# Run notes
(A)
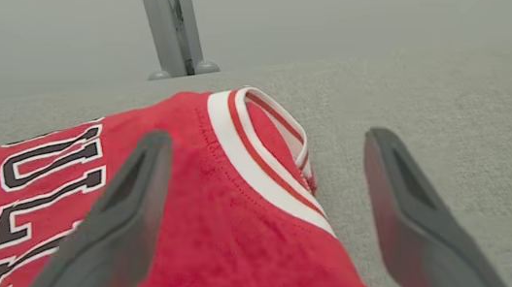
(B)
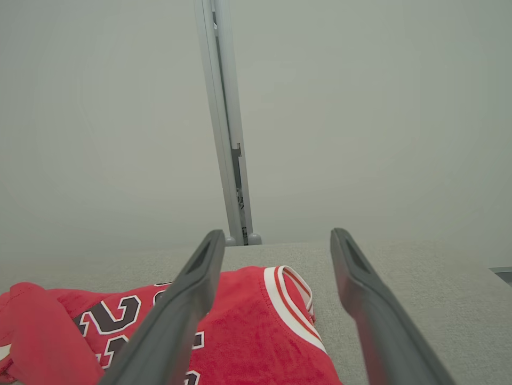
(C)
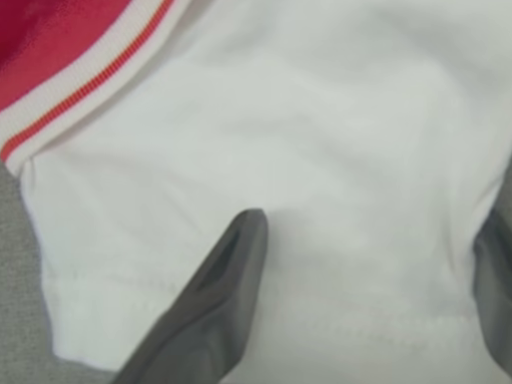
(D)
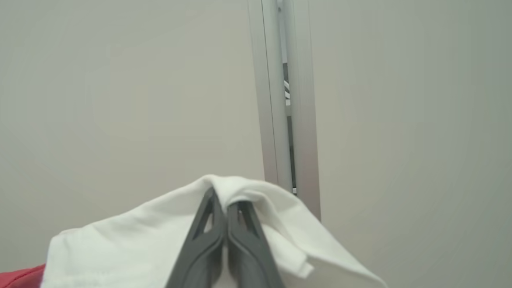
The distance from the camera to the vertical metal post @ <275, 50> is 389 mm.
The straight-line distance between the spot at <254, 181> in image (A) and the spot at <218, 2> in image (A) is 528 mm.
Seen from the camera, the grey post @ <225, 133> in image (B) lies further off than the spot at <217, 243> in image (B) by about 575 mm.
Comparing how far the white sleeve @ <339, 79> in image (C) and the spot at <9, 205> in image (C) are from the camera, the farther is the spot at <9, 205> in image (C).
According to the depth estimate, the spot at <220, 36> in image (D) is 413 mm from the camera.
